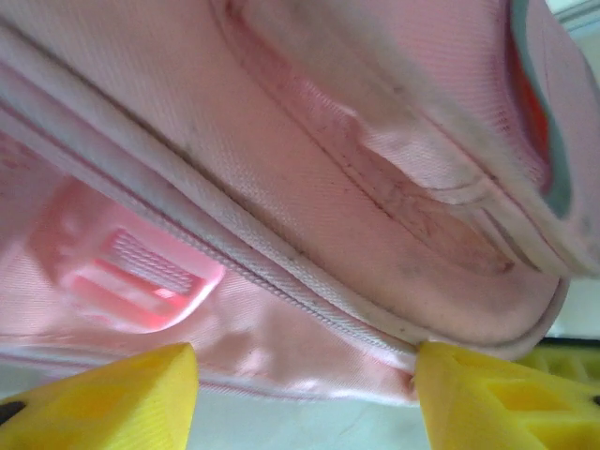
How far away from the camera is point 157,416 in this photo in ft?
0.234

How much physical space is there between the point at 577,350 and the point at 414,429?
0.216 metres

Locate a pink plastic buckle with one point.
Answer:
(131, 277)

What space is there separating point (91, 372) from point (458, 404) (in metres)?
0.074

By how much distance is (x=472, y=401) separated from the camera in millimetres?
64

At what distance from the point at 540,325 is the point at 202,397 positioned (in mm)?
152

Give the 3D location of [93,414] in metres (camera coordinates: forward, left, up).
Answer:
(0.066, 0.037, -0.034)

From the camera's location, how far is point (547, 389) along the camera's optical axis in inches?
2.64

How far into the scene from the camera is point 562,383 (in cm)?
6.8

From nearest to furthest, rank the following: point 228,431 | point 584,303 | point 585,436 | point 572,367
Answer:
point 585,436 → point 572,367 → point 228,431 → point 584,303

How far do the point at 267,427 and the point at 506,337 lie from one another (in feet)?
0.471

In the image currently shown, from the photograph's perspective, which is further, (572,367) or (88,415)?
(572,367)

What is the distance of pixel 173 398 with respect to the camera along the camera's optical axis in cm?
8.0

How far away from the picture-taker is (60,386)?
2.76 inches

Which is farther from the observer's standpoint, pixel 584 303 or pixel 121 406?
pixel 584 303

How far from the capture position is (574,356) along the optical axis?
0.124 m

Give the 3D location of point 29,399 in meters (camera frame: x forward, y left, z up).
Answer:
(0.066, 0.049, -0.032)

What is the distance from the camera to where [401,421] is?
0.289 meters
